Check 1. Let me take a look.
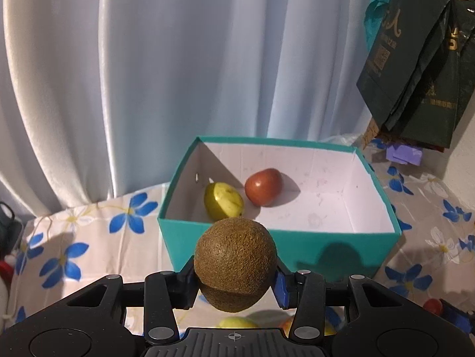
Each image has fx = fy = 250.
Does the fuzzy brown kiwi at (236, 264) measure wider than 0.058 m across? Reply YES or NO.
NO

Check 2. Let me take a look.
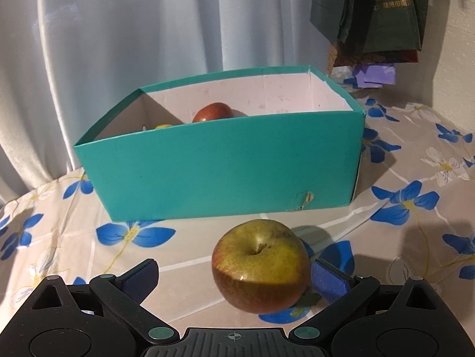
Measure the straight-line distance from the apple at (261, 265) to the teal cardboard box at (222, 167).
approx. 0.105 m

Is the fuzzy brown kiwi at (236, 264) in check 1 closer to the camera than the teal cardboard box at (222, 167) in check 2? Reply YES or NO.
YES

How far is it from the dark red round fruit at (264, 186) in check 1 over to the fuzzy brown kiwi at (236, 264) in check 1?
approx. 0.296 m

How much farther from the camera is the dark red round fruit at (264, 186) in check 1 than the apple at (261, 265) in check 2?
0.248 m

